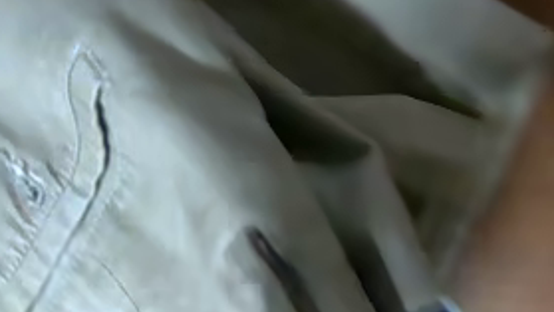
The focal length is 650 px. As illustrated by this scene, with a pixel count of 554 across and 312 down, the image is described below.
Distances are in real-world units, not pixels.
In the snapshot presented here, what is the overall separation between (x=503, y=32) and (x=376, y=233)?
2.95 inches

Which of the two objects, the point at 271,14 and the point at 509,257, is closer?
the point at 509,257

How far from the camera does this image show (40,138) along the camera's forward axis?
20.0 centimetres

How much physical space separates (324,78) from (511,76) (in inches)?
2.26

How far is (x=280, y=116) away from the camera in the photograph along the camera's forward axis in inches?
7.33

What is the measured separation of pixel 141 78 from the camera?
18.1 cm

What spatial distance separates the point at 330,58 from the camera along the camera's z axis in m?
0.211

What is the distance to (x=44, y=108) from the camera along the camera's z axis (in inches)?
7.78

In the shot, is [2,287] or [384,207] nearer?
[384,207]

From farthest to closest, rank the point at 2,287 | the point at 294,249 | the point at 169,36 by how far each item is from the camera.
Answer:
1. the point at 2,287
2. the point at 169,36
3. the point at 294,249

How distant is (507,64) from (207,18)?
9.1 centimetres

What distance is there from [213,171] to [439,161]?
7.1cm

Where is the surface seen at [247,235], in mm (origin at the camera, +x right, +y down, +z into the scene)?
(-7, 20, 164)

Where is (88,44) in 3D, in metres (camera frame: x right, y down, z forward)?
(-0.054, -0.032, 0.189)

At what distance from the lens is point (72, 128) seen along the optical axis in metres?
0.193

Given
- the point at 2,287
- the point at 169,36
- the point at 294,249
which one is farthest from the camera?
the point at 2,287

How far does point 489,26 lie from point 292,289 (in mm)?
101

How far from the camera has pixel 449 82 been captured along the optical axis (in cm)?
19.9

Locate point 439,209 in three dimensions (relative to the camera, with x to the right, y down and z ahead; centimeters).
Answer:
(5.0, 1.7, 19.6)

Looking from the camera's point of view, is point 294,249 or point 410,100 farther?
point 410,100

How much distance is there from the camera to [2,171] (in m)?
0.207

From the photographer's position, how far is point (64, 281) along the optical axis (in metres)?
0.199

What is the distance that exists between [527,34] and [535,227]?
0.191 ft
